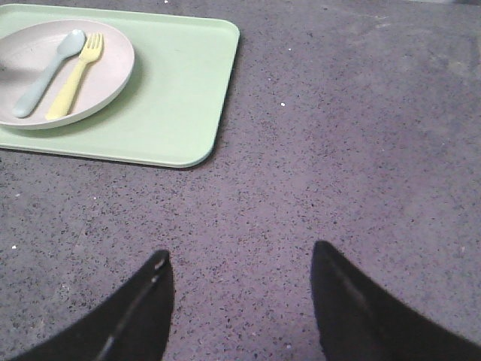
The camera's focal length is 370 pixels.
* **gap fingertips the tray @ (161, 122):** 339 mm.
